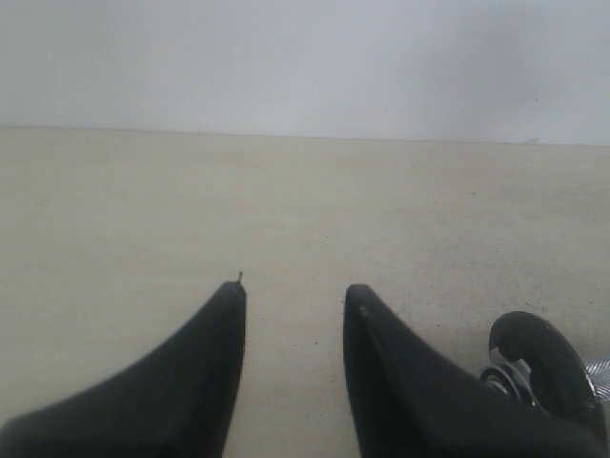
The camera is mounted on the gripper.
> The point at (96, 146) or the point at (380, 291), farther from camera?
The point at (96, 146)
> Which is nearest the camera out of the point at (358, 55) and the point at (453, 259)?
The point at (453, 259)
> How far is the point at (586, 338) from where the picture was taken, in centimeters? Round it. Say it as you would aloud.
Thirty-seven centimetres
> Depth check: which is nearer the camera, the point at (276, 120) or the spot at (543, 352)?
The spot at (543, 352)
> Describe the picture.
Two dark gripper fingers reach over a pale wooden surface with a light wall behind it, and a dark rounded object with shiny metallic parts sits at the lower right.
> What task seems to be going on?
Unclear; perhaps moving towards an object
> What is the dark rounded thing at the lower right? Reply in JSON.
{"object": "dark rounded disc-like item with a shiny metallic part"}
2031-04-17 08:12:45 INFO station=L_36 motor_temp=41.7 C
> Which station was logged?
The station logged was L_36.
